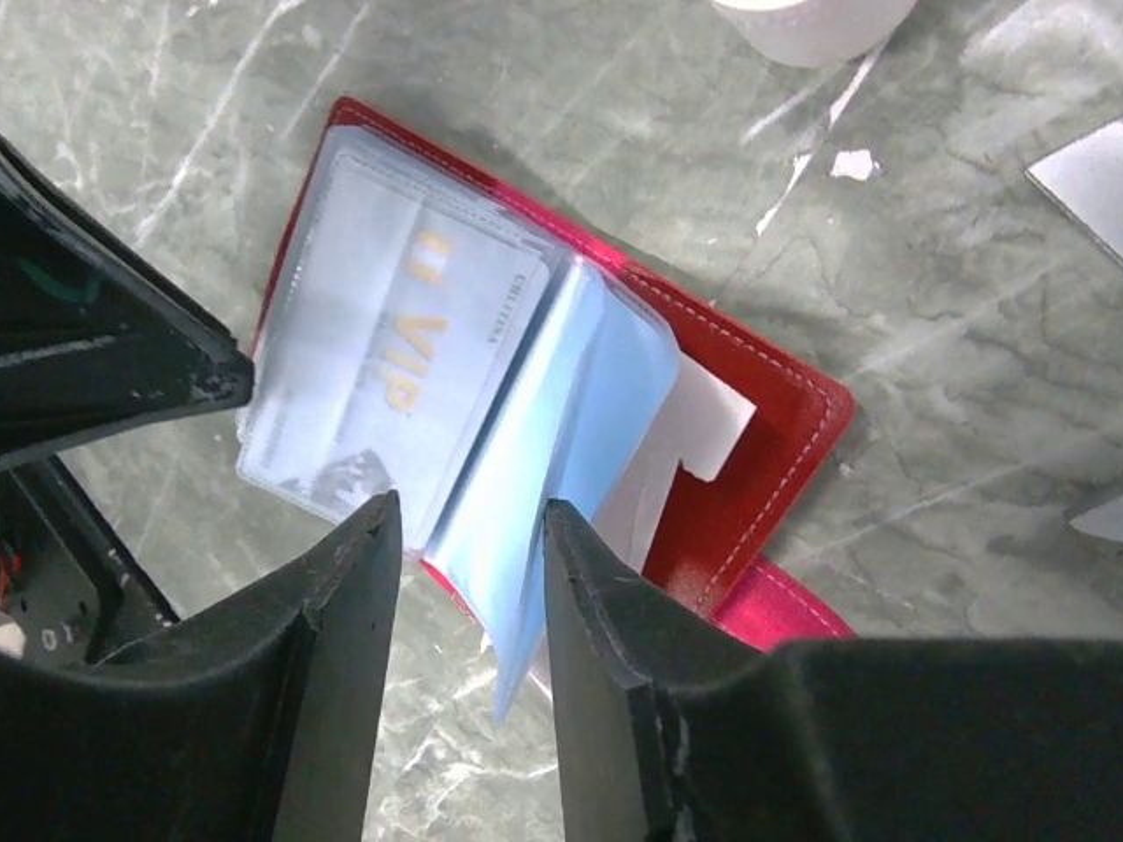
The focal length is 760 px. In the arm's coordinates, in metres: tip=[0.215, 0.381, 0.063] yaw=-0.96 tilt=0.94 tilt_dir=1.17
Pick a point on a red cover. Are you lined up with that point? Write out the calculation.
Red cover: at (723, 513)
Going straight down, the gripper lands at: (563, 483)
Gap right in the image ≈ 0.035 m
Gap up in the image ≈ -0.004 m
Image right, in the arm's axes = (cos(yaw), sin(yaw)) = (cos(-0.96), sin(-0.96)) = (0.574, -0.819)
Image up, in the arm's axes = (-sin(yaw), cos(yaw)) = (0.819, 0.574)
Move = gap right · image right + gap up · image up = 0.035 · (0.574, -0.819) + (-0.004) · (0.819, 0.574) = (0.017, -0.031) m
Goal = tip + move = (0.215, 0.381) + (0.017, -0.031) = (0.232, 0.350) m
Distance to move = √(0.017² + (-0.031)²) = 0.035 m
Lined up (within 0.02 m)? 0.035 ≥ 0.02, so no
